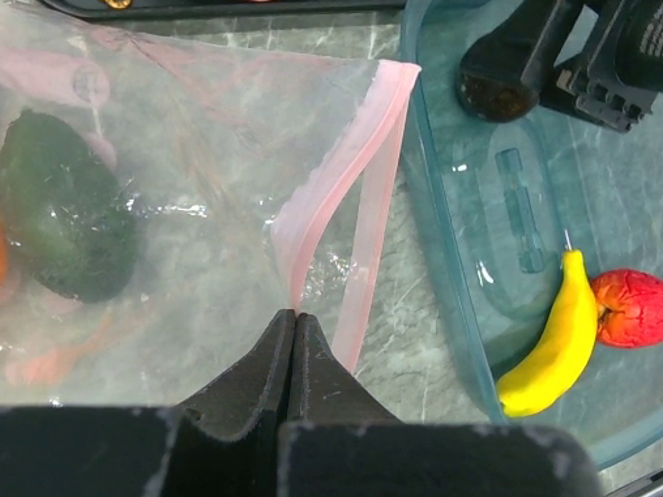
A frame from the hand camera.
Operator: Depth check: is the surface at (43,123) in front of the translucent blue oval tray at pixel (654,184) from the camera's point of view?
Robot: yes
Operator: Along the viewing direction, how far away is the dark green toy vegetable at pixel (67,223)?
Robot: Maybe 28.7cm.
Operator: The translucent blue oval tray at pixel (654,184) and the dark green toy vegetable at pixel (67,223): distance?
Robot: About 51.0cm apart.
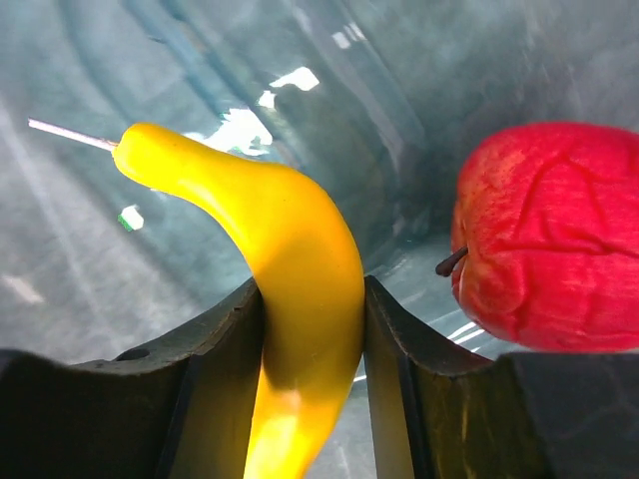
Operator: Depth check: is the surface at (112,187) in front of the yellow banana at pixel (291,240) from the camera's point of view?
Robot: no
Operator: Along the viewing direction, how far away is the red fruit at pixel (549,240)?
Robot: Maybe 8.7cm.
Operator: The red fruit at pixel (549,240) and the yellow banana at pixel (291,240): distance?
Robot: About 6.2cm apart.
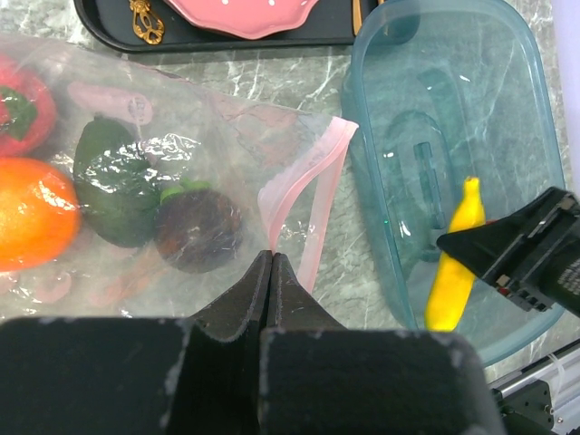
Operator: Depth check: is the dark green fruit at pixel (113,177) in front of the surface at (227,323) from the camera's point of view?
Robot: no
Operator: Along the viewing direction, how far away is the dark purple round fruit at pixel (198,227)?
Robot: Maybe 30.7cm.
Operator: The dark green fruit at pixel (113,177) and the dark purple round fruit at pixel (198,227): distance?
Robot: About 7.8cm apart.
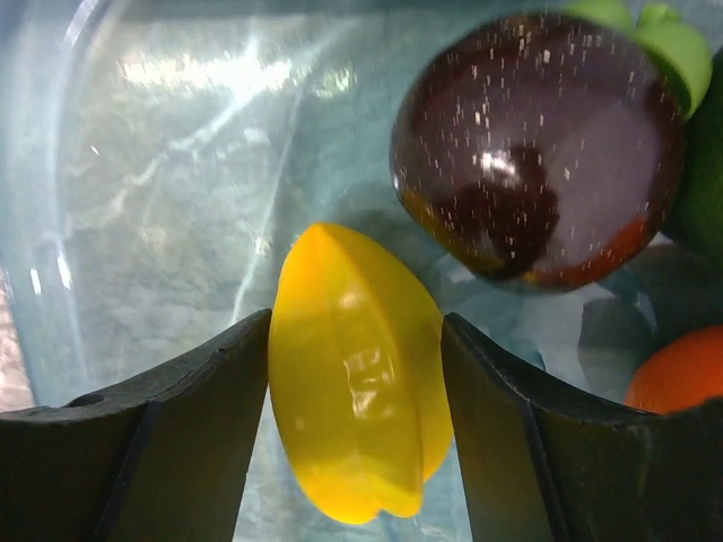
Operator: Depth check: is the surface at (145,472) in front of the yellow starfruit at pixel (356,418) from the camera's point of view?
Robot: yes
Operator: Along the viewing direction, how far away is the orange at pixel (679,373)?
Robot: Maybe 12.3cm.
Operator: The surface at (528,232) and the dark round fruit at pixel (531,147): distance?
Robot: About 1.7cm apart.
